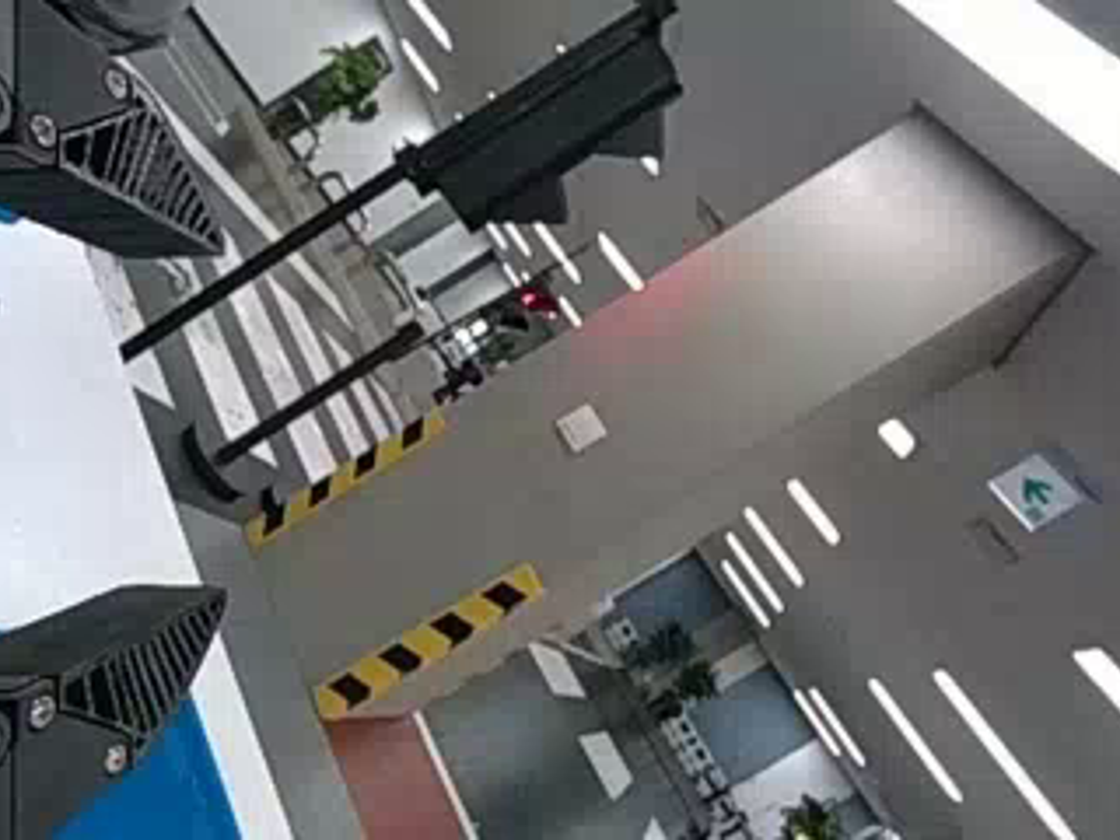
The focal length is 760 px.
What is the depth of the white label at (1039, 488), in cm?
295.6
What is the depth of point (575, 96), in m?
2.069
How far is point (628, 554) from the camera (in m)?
2.572
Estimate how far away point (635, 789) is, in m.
7.812
